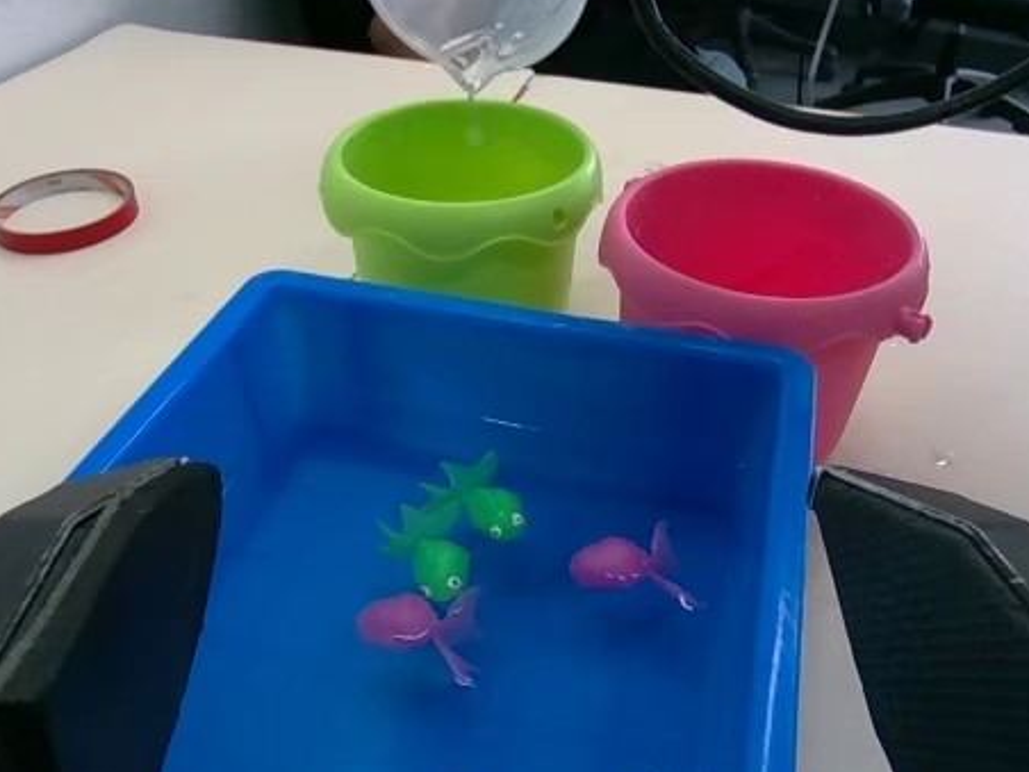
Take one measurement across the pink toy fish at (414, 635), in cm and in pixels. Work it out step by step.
True size ≈ 3.4 cm
Edges: (360, 633), (469, 637)
Size in the image = sqrt((469 - 360)^2 + (637 - 633)^2) = 109 px
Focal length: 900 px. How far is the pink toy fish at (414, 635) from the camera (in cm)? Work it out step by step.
Distance from the camera = focal length * true size / size in the image = 900 * 3.4 / 109 = 28.1 cm
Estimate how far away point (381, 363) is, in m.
0.328
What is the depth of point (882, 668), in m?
0.086
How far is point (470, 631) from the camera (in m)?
0.278
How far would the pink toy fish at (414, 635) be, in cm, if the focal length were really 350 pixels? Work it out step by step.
Distance from the camera = focal length * true size / size in the image = 350 * 3.4 / 109 = 10.9 cm
